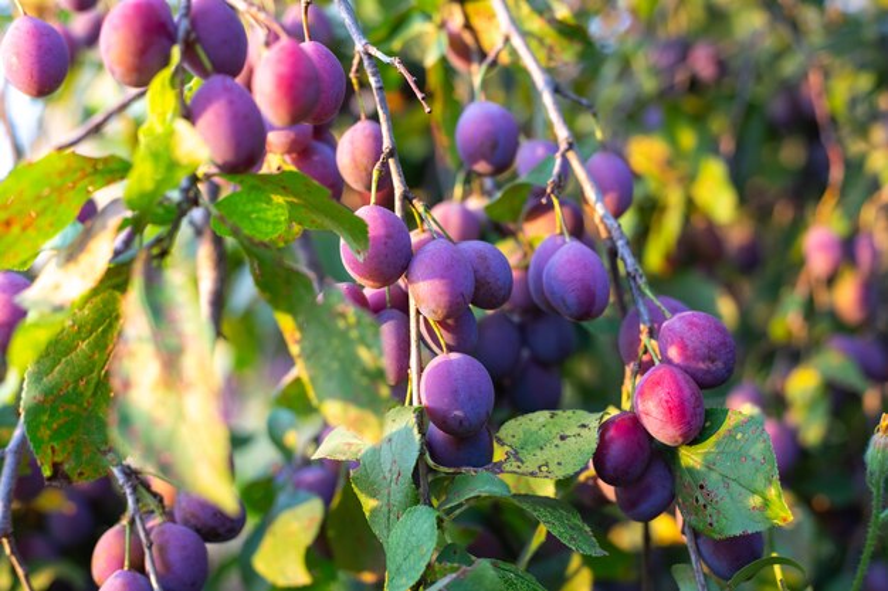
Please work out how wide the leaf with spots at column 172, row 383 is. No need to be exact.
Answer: 3 centimeters.
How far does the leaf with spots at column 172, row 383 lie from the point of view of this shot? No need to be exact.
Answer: 43 centimeters.
